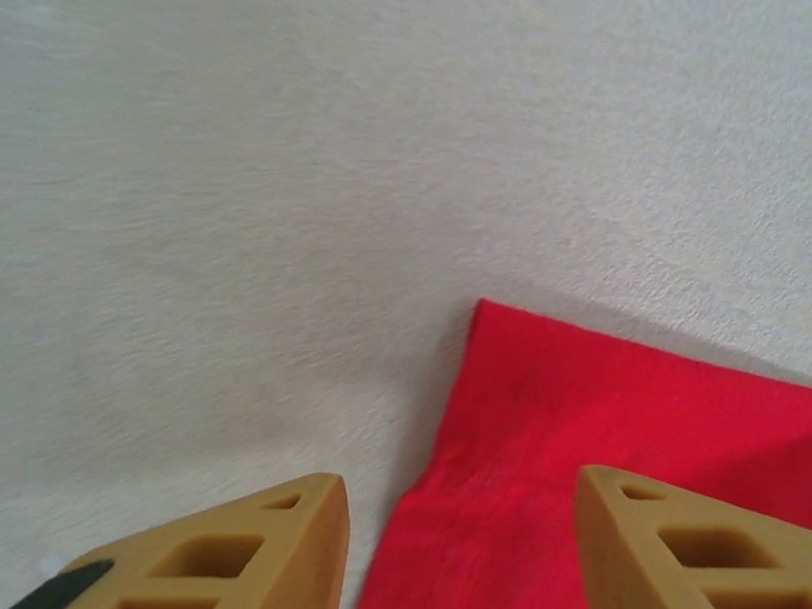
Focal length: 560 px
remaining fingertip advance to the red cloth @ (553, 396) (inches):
1.1
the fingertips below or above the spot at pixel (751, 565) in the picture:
above
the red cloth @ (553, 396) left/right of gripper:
right
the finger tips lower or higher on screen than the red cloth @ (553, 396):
lower
